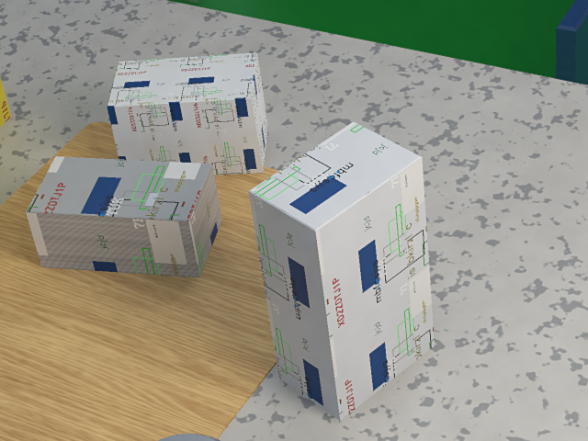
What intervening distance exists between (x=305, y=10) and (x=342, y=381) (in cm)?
208.7

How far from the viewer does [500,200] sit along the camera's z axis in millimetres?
1158

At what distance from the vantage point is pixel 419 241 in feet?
3.20

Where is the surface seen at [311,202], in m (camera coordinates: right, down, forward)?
(0.011, -0.011, 0.913)

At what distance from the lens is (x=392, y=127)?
124.7 cm

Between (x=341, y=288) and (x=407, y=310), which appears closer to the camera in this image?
(x=341, y=288)

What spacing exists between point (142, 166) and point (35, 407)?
0.694 ft

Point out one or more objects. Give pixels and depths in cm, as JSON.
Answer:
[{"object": "box", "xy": [345, 266], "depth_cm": 92.9}]

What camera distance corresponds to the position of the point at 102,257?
1131mm

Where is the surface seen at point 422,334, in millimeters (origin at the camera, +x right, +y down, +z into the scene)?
(88, 79, 1025)

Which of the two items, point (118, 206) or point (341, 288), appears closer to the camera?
point (341, 288)

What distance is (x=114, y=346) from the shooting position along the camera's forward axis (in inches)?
42.38

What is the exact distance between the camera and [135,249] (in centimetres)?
111.8

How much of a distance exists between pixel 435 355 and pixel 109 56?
0.50 metres

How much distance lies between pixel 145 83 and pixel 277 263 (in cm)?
30.4

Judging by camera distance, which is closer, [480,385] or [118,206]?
[480,385]

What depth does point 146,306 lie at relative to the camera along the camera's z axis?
1106 millimetres

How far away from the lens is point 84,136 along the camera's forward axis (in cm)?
128.2
